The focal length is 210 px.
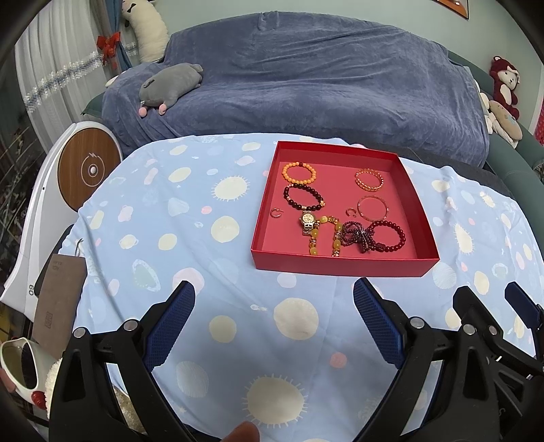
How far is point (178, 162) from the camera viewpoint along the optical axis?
1.468 feet

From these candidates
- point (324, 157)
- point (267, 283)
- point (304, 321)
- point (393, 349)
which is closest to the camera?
point (393, 349)

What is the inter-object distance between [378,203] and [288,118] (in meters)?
0.645

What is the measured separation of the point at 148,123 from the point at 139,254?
912mm

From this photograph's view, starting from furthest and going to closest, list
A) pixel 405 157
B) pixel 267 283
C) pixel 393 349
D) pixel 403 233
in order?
pixel 405 157
pixel 403 233
pixel 267 283
pixel 393 349

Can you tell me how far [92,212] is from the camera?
36.0 cm

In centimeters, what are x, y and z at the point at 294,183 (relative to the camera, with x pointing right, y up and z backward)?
(3.9, 6.6, -36.0)

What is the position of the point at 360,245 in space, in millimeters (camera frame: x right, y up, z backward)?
(126, -35, -279)

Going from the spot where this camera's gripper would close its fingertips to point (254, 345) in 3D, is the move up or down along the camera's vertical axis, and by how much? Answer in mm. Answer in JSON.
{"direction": "down", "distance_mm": 104}

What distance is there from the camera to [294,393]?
0.541ft

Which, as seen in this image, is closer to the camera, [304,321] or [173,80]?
[304,321]

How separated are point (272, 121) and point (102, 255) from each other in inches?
31.34

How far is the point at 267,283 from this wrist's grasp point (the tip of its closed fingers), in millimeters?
130

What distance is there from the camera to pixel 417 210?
0.883 ft

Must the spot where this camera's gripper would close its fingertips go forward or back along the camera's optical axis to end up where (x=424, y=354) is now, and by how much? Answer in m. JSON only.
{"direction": "back", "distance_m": 0.084}

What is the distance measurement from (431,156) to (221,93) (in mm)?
970

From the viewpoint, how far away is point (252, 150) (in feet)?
1.480

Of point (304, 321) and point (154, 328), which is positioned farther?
point (304, 321)

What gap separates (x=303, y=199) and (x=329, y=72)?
1023mm

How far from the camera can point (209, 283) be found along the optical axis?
0.837ft

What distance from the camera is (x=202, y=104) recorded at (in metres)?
0.846

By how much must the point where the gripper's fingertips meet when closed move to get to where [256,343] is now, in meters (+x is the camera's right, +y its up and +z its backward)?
(-0.018, -0.102, -0.074)

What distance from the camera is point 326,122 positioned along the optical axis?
80.4 cm

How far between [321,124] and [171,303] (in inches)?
35.19

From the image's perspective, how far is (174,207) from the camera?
0.336 m

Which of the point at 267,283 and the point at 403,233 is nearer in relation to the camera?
the point at 267,283

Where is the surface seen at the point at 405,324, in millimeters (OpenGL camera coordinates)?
(55, -43, -66)
